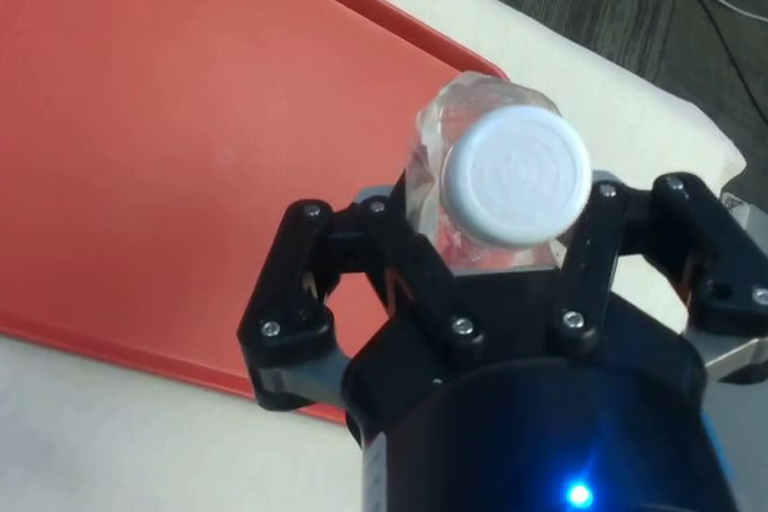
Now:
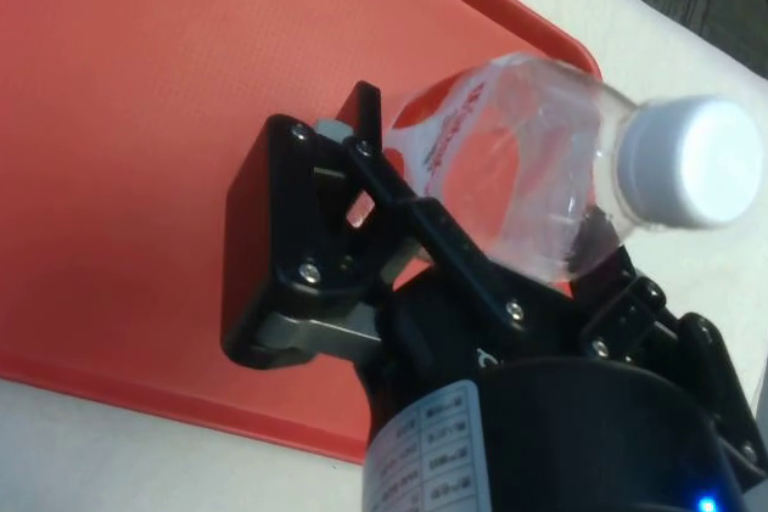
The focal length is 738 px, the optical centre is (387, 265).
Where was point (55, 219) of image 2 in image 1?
[63, 211]
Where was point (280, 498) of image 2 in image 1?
[254, 446]
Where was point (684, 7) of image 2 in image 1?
[642, 46]
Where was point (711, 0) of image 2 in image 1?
[666, 39]
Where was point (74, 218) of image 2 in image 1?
[78, 210]
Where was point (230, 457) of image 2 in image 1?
[210, 411]
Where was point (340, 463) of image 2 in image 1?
[305, 419]
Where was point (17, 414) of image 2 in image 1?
[33, 369]
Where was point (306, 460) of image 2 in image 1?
[275, 415]
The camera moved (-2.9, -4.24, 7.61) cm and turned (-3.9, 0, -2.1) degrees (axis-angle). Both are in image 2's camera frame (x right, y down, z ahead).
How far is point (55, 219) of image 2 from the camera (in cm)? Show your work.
Match in image 1: (63, 211)
Lens distortion: small
Without the rotation = (63, 211) rotated by (3.9, 0, 2.1) degrees = (64, 148)
Parallax in y = 148 − 219 = -71 px
Pixels from centre = 148 − 265 = -117 px
Depth = (focal length × move down − pixels from centre × move ahead) / parallax = (738 × (-4.24) − (-117) × 7.61) / (-71) = (-3129.12 − (-890.37)) / (-71) = -2238.75 / (-71) = 31.5 cm
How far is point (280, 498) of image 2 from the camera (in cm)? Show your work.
Match in image 1: (254, 446)
Lens distortion: small
Without the rotation = (254, 446) rotated by (3.9, 0, 2.1) degrees = (250, 389)
Parallax in y = 389 − 498 = -109 px
Pixels from centre = 389 − 265 = 124 px
Depth = (focal length × move down − pixels from centre × move ahead) / parallax = (738 × (-4.24) − 124 × 7.61) / (-109) = (-3129.12 − 943.64) / (-109) = -4072.76 / (-109) = 37.4 cm
